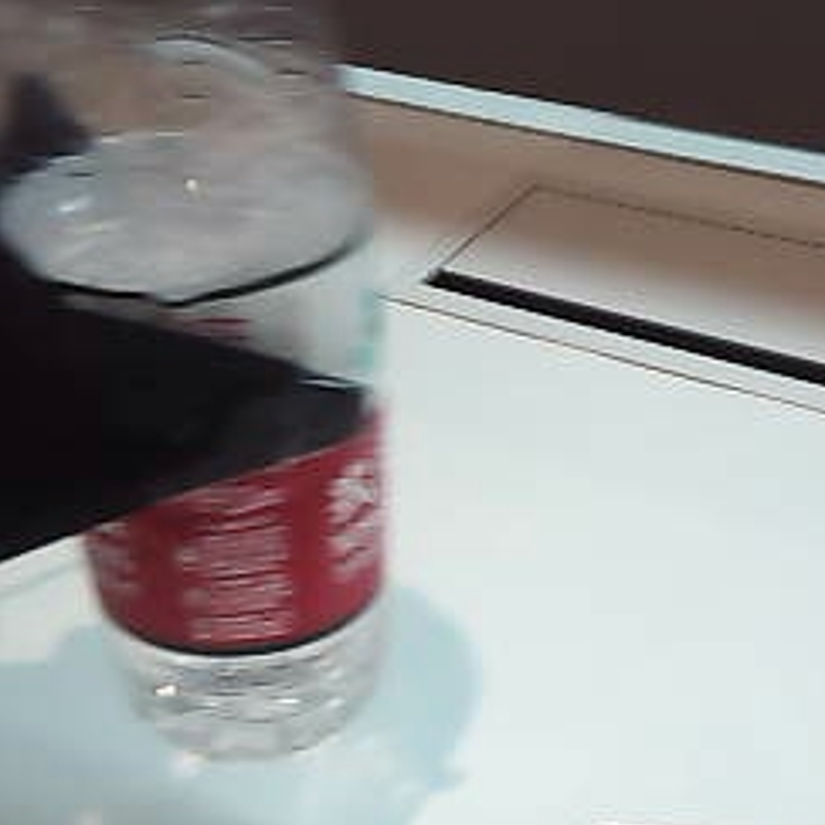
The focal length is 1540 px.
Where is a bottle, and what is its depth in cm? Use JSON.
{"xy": [168, 130], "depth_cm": 26.3}
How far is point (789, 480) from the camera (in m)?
0.525
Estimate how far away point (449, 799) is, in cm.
43.1
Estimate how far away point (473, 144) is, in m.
0.742
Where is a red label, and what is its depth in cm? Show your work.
Location: (252, 565)
Edges: (112, 620), (382, 510)
Size in the image = √((382 − 112)² + (620 − 510)²) = 292 px
Real size ≈ 6.4 cm
Depth = focal length × real size ÷ size in the image = 1540 × 6.4 ÷ 292 = 33.8 cm
